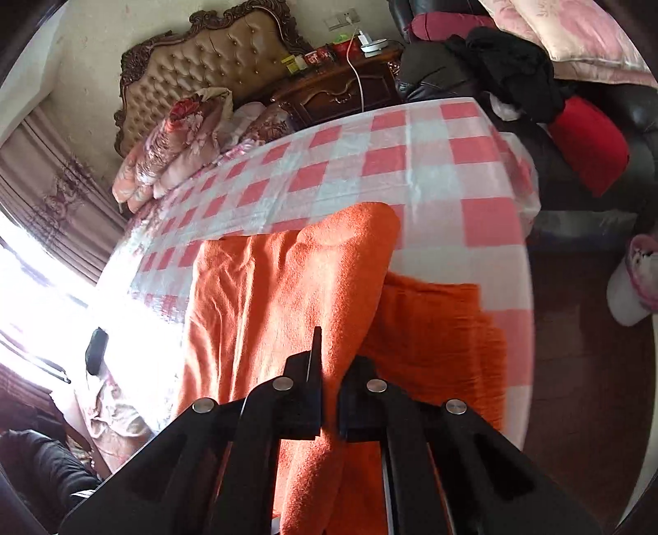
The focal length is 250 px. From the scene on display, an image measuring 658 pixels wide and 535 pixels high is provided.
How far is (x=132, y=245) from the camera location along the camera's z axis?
3.909 ft

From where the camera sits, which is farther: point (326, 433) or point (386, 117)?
point (386, 117)

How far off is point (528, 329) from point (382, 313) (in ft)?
0.361

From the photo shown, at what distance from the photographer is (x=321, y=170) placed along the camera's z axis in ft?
1.091

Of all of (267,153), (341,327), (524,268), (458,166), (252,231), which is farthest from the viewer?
(267,153)

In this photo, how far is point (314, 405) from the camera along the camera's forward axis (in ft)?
0.233

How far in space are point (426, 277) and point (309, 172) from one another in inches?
9.36

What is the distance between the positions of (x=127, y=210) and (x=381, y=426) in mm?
2746

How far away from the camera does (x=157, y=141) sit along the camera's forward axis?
3.025 feet

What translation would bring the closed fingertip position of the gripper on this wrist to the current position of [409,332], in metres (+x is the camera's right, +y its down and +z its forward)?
(0.047, 0.000, 0.017)

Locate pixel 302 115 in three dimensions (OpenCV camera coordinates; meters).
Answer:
(-0.121, -0.680, 0.940)

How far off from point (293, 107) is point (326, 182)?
85.4cm

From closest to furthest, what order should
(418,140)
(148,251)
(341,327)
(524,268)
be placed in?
(341,327) → (524,268) → (418,140) → (148,251)

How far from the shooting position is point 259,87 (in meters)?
1.134

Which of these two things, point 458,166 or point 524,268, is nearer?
point 524,268

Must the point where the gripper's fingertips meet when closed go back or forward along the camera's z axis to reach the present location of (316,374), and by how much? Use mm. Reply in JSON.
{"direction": "back", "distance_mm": 45}

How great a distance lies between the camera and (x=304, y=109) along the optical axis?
91.4 cm

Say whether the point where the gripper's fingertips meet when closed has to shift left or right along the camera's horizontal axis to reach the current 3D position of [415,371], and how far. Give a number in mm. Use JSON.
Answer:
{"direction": "right", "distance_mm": 50}

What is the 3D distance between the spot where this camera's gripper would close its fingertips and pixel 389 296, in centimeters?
5.2

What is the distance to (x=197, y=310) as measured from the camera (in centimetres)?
23.3

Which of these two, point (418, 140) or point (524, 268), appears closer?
point (524, 268)

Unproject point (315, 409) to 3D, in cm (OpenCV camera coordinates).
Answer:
(-0.5, 4.2, 6.9)

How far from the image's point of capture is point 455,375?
12.5cm

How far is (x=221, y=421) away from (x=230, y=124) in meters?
1.443

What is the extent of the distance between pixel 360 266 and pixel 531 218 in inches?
18.99

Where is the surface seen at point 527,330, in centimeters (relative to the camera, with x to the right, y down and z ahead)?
(13.8, 4.1, 13.4)

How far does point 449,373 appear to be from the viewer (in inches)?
5.00
